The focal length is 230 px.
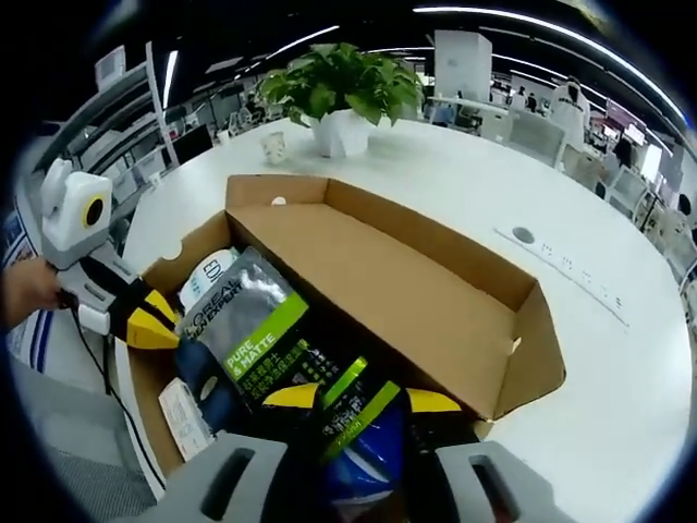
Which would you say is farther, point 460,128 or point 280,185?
point 460,128

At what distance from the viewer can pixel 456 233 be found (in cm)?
21.5

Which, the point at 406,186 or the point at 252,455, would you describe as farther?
the point at 406,186

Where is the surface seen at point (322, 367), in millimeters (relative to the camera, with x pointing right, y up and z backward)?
(-21, -51, -128)

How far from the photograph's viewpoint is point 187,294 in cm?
17.5

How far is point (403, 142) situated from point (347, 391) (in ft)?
2.26

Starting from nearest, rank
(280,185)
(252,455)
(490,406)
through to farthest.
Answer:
1. (252,455)
2. (490,406)
3. (280,185)

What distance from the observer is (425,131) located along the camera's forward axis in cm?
69.6

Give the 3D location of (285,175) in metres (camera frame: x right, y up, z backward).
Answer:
(-0.093, 0.133, -0.259)

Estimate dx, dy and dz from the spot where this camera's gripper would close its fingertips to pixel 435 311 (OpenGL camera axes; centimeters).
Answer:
(3.9, 3.6, -1.9)

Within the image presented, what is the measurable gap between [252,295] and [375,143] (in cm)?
61.3

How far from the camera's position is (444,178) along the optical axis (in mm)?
410

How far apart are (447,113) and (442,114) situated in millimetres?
86

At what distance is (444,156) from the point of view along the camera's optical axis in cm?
50.2

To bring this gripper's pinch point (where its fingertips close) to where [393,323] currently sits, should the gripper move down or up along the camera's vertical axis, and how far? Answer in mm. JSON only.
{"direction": "up", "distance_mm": 33}

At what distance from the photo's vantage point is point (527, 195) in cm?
37.2

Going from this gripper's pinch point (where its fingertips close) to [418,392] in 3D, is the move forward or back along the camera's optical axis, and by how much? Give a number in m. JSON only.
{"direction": "back", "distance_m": 0.031}

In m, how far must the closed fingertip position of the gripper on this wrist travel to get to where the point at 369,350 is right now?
0.02

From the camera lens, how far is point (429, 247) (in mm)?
238

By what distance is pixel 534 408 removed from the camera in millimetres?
139

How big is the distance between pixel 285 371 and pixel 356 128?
1.762ft

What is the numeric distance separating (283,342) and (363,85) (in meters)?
0.50

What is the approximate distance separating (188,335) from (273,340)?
0.253ft

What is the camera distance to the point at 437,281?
0.19 metres

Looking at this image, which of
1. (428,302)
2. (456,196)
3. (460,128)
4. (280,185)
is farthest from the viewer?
(460,128)

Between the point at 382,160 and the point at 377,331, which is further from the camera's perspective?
the point at 382,160

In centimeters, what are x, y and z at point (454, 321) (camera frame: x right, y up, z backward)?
(6.3, -2.7, -14.2)
